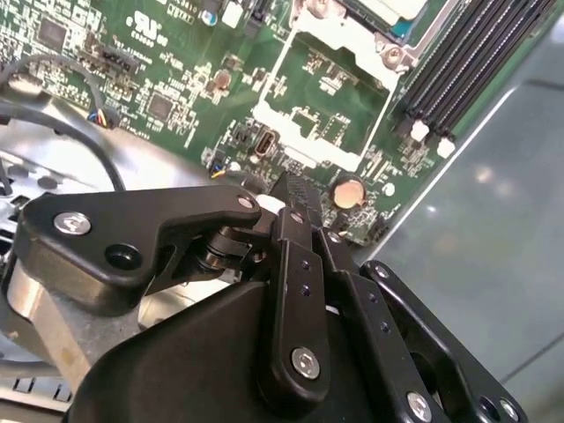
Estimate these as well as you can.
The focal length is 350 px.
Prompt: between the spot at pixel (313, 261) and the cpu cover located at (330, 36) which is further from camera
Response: the cpu cover located at (330, 36)

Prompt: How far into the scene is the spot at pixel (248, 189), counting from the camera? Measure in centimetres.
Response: 21.8 centimetres

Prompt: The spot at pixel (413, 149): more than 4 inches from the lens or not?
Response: yes

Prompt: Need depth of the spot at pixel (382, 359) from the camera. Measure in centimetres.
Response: 7.4 centimetres

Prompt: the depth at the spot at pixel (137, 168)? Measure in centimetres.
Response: 22.2 centimetres

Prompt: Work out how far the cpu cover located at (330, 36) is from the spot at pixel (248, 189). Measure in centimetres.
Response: 9.8 centimetres

